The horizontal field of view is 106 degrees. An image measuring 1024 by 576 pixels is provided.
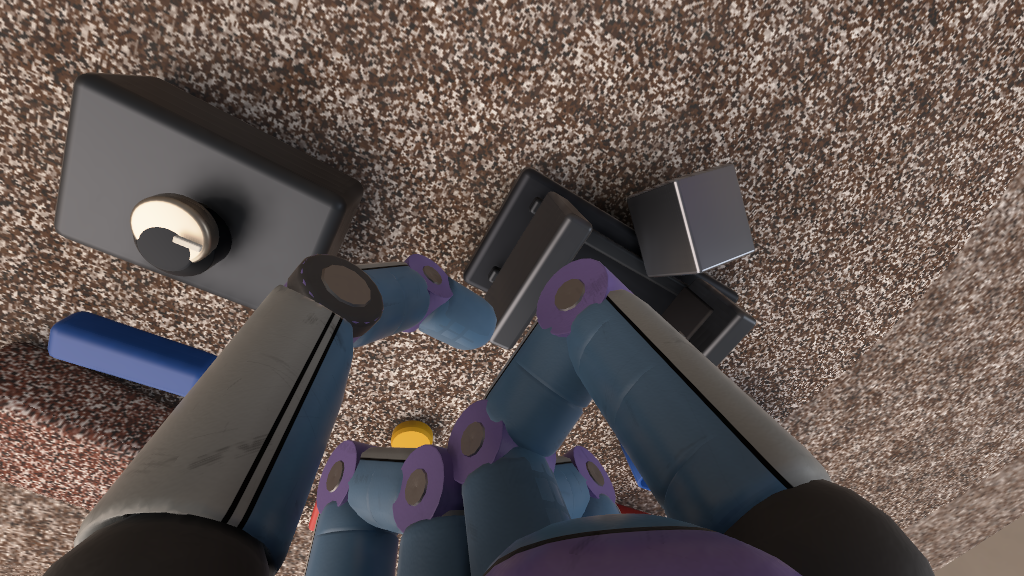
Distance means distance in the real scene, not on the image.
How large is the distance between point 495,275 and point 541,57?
0.499 feet

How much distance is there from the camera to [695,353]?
69 mm

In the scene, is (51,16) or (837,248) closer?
(51,16)

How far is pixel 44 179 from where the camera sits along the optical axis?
0.870ft

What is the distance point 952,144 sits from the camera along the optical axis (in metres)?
0.323

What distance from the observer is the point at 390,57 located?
0.839ft

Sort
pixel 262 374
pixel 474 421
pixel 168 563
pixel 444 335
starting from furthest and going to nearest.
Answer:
1. pixel 444 335
2. pixel 474 421
3. pixel 262 374
4. pixel 168 563

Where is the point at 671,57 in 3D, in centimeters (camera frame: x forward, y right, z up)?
(27.3, 11.1, 16.0)

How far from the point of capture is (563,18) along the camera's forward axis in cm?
25.6

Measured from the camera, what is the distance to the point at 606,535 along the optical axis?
0.032 metres

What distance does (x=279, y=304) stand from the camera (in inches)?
3.15

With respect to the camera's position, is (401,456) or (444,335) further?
(444,335)

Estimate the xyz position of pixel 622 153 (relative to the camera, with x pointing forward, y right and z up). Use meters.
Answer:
(0.298, 0.084, 0.102)

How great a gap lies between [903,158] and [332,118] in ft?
1.474

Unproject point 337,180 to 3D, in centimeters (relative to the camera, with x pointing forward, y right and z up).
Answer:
(25.7, -11.4, 7.0)

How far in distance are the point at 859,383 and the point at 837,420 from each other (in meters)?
0.054

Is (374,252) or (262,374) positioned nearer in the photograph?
(262,374)

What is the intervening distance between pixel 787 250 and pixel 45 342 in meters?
0.627

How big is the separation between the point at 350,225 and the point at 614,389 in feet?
0.909

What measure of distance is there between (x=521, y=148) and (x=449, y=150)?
5.3 cm

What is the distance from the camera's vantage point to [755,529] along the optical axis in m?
0.048

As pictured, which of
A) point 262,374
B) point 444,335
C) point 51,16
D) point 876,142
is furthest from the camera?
point 876,142

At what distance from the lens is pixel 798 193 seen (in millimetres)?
328
